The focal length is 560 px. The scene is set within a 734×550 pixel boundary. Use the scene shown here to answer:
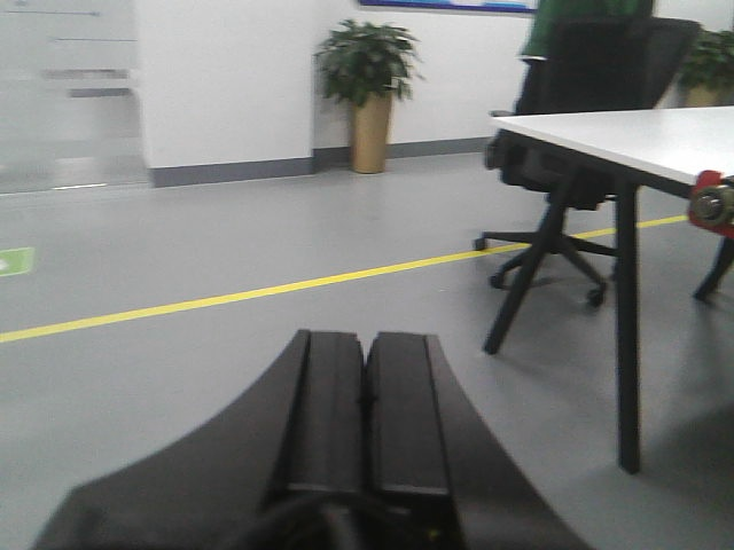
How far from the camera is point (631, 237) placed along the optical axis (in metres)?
1.27

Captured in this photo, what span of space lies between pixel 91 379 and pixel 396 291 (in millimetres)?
1057

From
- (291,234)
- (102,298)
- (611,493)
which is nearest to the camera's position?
(611,493)

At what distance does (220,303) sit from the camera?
2022mm

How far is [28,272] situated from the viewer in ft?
7.66

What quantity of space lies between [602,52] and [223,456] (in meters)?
1.97

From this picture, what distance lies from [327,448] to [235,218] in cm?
288.0

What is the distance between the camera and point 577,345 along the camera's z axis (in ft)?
6.03

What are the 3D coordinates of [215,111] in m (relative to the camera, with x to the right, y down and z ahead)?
(-0.772, -0.774, 3.177)

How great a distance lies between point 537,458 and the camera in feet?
4.46

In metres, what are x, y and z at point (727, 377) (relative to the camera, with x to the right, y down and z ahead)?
(1.122, 0.384, 1.706)

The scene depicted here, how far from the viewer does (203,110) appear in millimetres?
3163

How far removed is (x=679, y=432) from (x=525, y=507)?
167.5 cm

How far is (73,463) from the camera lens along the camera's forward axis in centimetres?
128.3

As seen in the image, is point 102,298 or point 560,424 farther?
point 102,298

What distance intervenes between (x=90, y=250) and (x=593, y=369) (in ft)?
6.76

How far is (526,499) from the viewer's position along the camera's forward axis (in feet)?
0.24

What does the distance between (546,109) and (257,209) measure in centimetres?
167.5

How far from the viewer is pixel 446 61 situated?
145.96 inches

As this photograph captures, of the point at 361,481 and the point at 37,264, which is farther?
the point at 37,264

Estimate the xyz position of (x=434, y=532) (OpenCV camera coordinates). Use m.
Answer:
(0.011, 0.037, 0.075)

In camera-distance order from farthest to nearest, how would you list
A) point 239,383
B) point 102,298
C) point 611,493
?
point 102,298 > point 239,383 > point 611,493
